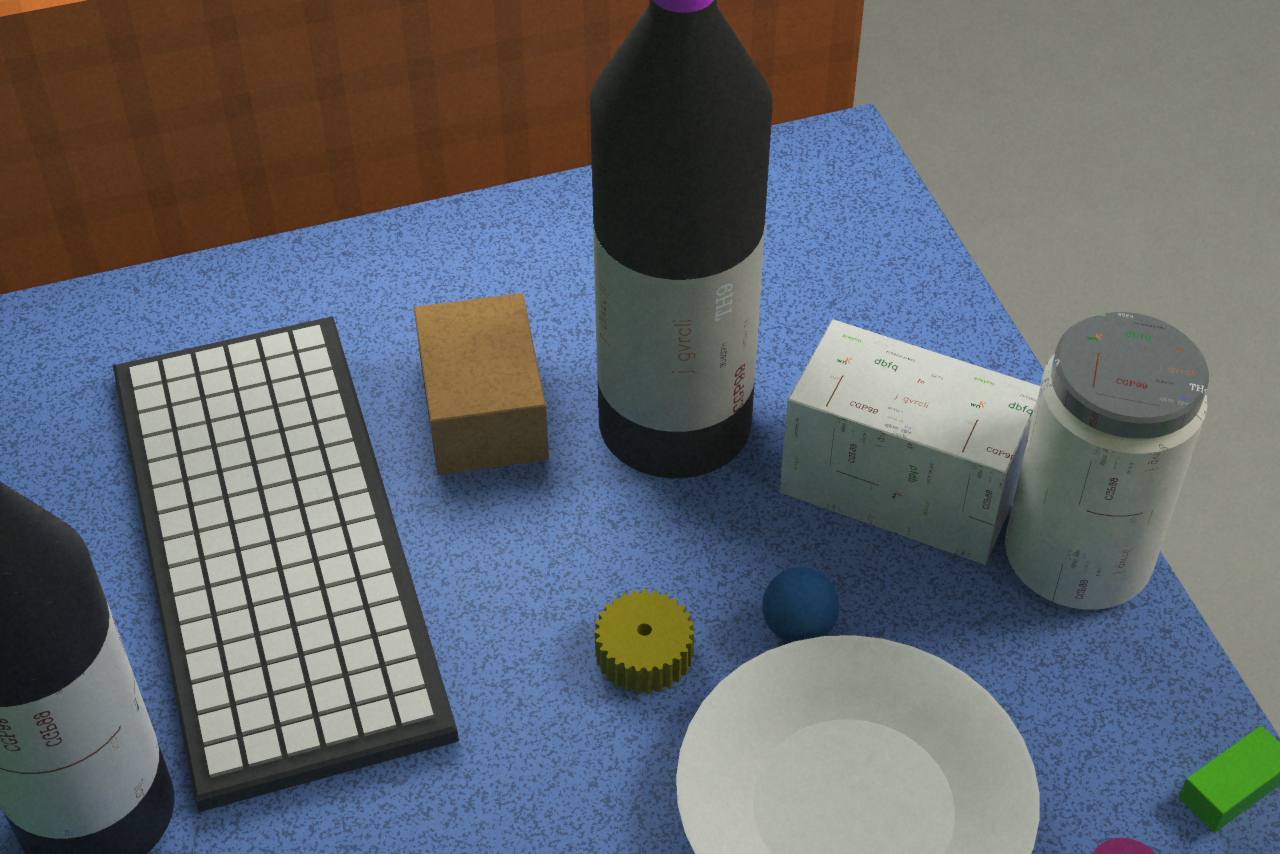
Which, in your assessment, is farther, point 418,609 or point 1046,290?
point 1046,290

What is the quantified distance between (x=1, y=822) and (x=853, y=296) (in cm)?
56.7

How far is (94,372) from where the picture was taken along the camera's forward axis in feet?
3.652

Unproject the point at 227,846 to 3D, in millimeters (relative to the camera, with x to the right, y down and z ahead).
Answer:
(-198, 201, 910)

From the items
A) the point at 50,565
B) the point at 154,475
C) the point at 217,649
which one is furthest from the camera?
the point at 154,475

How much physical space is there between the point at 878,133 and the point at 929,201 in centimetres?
7.2

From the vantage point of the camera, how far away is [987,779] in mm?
919

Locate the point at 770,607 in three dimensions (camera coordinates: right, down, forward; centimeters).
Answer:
(6.6, 9.2, 96.6)

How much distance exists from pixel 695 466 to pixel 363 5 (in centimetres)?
35.4

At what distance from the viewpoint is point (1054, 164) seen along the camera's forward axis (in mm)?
2426

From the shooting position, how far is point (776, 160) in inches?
48.65

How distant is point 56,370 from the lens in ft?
3.655

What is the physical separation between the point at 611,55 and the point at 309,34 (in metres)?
0.202

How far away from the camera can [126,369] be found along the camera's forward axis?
43.13 inches

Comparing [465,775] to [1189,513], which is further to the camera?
[1189,513]

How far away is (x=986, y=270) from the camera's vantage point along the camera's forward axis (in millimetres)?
2299

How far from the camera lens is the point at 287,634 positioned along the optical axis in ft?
3.182
